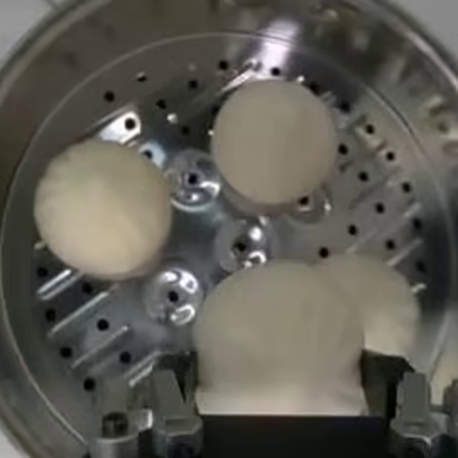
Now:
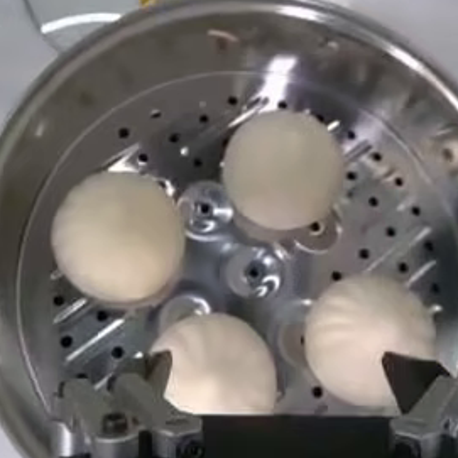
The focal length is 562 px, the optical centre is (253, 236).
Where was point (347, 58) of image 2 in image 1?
[344, 25]
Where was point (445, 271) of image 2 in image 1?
[432, 250]
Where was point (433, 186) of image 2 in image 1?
[425, 163]
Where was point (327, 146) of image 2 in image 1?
[320, 120]
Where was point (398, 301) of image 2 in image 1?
[384, 282]
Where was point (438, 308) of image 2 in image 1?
[422, 286]
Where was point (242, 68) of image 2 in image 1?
[235, 30]
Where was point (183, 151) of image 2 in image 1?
[171, 117]
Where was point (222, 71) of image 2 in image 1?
[213, 33]
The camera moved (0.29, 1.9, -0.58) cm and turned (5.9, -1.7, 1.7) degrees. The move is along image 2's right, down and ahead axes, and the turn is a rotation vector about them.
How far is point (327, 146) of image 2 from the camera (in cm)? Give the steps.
Match in image 1: (320, 120)
Lens distortion: small
Corrected for the turn = (320, 120) rotated by (-5.9, 1.7, -1.7) degrees = (333, 177)
Parallax in y = 177 − 146 = 31 px
Pixels from centre = 177 − 236 = -59 px
Depth = (focal length × move down − pixels from centre × move ahead) / parallax = (562 × 1.9 − (-59) × (-0.58)) / 31 = (1067.8 − 34.22) / 31 = 1033.58 / 31 = 33.3 cm
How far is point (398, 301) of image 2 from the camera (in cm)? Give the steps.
Match in image 1: (384, 282)
Lens distortion: small
Corrected for the turn = (384, 282) rotated by (-5.9, 1.7, -1.7) degrees = (406, 337)
Parallax in y = 337 − 301 = 36 px
Pixels from centre = 337 − 236 = 101 px
Depth = (focal length × move down − pixels from centre × move ahead) / parallax = (562 × 1.9 − 101 × (-0.58)) / 36 = (1067.8 − (-58.58)) / 36 = 1126.38 / 36 = 31.3 cm
